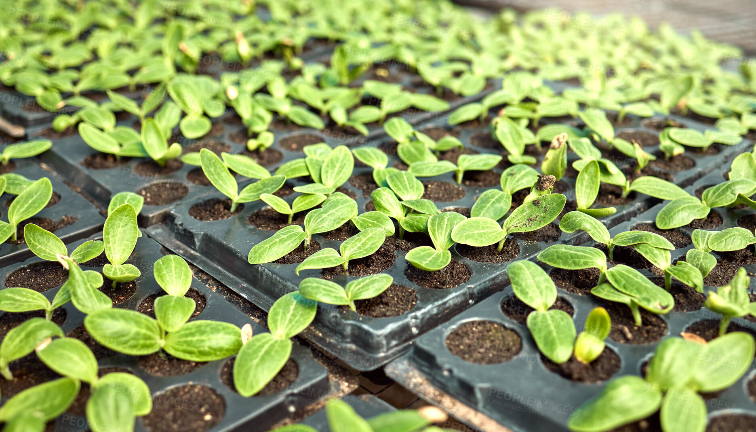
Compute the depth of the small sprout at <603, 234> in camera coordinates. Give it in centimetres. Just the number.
52.9

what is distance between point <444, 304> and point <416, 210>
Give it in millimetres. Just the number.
78

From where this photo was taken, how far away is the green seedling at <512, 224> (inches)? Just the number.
21.3

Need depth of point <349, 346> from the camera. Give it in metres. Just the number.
0.488

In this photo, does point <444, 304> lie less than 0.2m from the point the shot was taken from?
No

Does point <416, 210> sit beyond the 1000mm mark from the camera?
No

